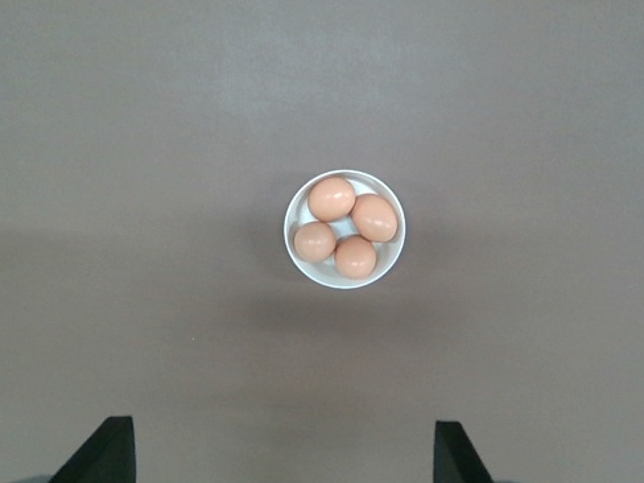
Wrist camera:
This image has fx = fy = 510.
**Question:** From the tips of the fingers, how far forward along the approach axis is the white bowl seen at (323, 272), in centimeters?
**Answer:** 35.6 centimeters

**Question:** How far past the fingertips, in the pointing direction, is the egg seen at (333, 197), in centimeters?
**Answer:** 34.2 centimeters

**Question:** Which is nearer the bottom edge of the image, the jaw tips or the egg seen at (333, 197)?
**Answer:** The jaw tips

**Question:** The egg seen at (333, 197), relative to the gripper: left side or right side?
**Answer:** Right

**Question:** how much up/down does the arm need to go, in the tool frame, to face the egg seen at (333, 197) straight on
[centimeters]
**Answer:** Up 6.7 centimeters

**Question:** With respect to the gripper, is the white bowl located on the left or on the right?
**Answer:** Right

